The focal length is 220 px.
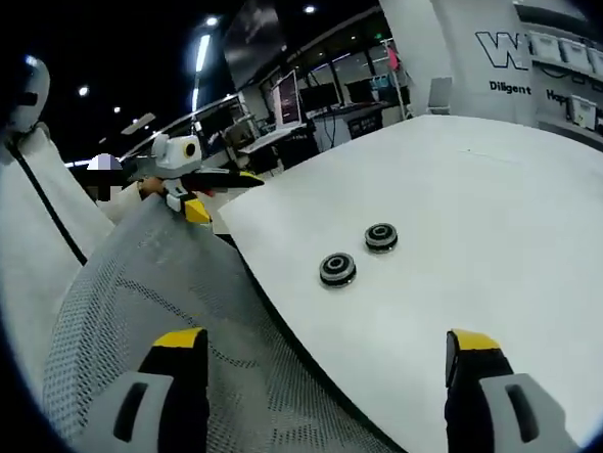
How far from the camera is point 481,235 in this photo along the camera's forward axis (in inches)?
8.10

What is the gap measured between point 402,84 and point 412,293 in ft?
9.097

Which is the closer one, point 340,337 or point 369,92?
point 340,337

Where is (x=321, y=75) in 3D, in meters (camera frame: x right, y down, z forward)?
(0.333, -3.051, 3.591)

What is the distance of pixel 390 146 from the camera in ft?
2.102

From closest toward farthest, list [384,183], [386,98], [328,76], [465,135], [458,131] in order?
1. [384,183]
2. [465,135]
3. [458,131]
4. [386,98]
5. [328,76]

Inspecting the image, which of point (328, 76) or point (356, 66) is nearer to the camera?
point (356, 66)

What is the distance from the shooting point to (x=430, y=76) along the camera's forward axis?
161.3cm

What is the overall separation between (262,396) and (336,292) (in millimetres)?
143

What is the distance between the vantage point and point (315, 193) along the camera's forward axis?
0.521 meters

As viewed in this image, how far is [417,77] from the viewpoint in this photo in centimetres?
177.1

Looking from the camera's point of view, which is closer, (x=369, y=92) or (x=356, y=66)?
(x=369, y=92)

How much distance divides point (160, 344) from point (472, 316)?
23.3cm

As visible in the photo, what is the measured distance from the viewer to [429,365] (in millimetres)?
127

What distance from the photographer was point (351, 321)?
0.201 m

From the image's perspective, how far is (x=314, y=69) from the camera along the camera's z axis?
11.875ft

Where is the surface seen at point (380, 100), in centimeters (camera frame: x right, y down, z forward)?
(99.3, -165.2, 234.8)

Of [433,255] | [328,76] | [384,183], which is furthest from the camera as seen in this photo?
[328,76]

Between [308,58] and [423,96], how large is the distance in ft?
9.576

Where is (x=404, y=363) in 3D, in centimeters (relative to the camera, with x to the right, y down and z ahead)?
(8.4, 11.5, 14.0)

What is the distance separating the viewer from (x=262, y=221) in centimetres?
50.6

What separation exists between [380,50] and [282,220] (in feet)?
11.577

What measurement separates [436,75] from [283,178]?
7.232 ft
